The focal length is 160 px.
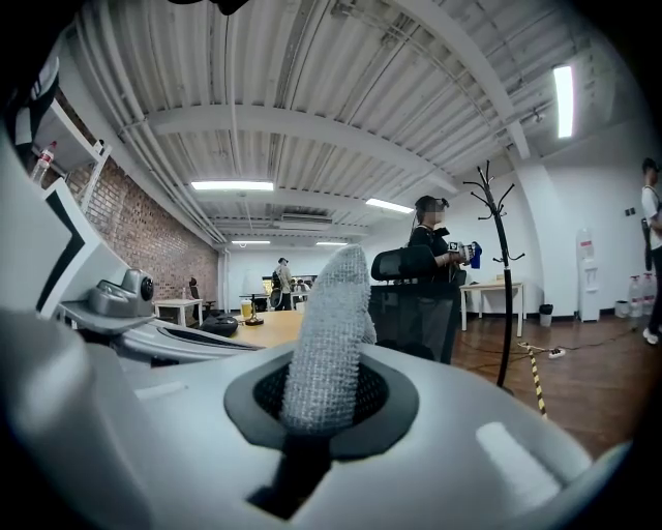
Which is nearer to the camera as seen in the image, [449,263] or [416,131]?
[449,263]

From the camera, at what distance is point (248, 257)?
4800 millimetres

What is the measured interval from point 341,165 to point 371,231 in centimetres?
319.2

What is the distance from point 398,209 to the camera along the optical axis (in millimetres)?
3003

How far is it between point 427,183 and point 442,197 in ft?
1.661

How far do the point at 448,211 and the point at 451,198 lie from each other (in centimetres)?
31.6

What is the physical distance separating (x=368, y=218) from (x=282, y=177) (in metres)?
3.026

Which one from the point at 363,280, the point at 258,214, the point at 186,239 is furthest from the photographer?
the point at 258,214

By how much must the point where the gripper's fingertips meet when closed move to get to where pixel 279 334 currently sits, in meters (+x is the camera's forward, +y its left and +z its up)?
(0.636, 0.245, -0.325)

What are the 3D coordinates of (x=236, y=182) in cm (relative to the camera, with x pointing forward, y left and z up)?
(174.3, 120.8, 103.6)

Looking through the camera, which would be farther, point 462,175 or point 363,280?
point 462,175

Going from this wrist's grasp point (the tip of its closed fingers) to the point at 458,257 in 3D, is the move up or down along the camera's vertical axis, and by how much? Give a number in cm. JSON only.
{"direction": "up", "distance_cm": 8.2}

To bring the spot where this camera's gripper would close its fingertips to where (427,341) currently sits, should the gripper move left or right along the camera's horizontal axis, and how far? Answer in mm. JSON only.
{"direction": "right", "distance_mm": 428}

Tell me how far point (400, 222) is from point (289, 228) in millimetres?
3183

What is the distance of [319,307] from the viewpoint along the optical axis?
0.269 ft

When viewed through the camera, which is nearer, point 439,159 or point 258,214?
point 439,159

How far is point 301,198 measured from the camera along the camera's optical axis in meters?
2.998

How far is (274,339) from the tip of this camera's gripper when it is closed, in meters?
0.698

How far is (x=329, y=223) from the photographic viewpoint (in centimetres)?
417.0

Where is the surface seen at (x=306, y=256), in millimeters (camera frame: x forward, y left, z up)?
(5217, 739, 186)

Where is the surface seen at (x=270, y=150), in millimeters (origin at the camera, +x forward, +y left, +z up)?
(1975, 872, 1671)

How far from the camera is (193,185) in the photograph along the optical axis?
5.182ft

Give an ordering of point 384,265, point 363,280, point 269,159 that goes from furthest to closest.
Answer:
point 269,159, point 384,265, point 363,280

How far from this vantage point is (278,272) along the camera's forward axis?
3444mm

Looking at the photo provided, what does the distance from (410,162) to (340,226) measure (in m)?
3.135

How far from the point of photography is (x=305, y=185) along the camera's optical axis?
9.573ft

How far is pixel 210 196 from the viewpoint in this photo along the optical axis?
2301 millimetres
